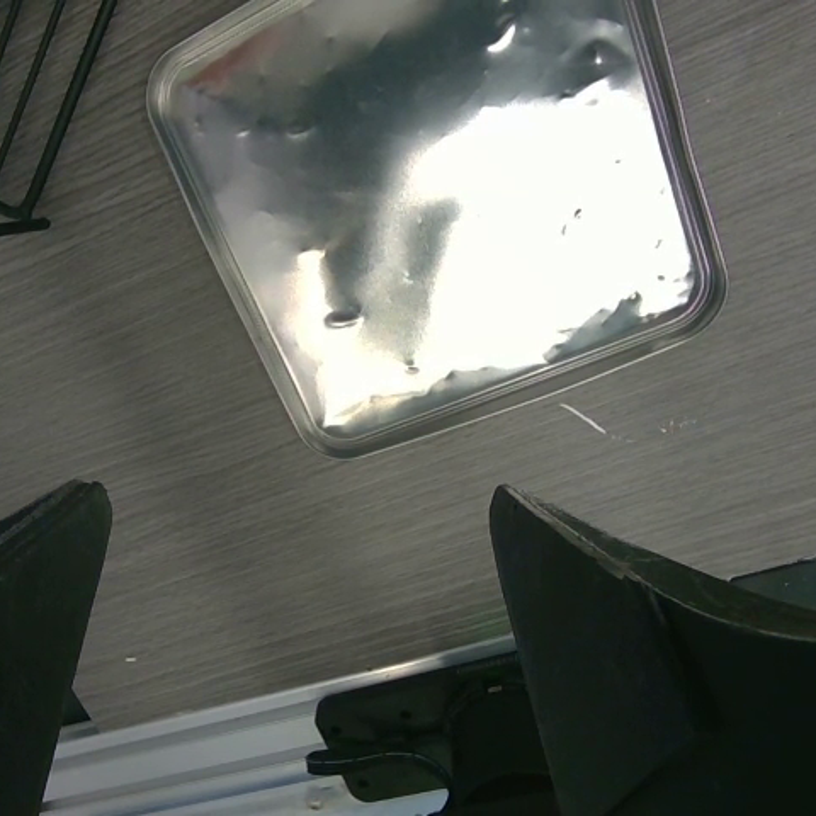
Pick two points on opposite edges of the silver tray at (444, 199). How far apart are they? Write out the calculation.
Physical size ~ 19.1 cm
Opposite edges: (213, 258), (677, 109)
Size in the image = sqrt((677 - 213)**2 + (258 - 109)**2) = 487 px
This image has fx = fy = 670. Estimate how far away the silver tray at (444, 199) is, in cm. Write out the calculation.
Distance = focal length * physical size / size in the image = 670 * 19.1 / 487 = 26.3 cm
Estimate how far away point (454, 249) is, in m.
0.28
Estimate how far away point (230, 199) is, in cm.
28.2
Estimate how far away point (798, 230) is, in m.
0.26
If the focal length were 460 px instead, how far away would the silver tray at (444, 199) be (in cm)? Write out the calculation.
Distance = focal length * physical size / size in the image = 460 * 19.1 / 487 = 18.0 cm
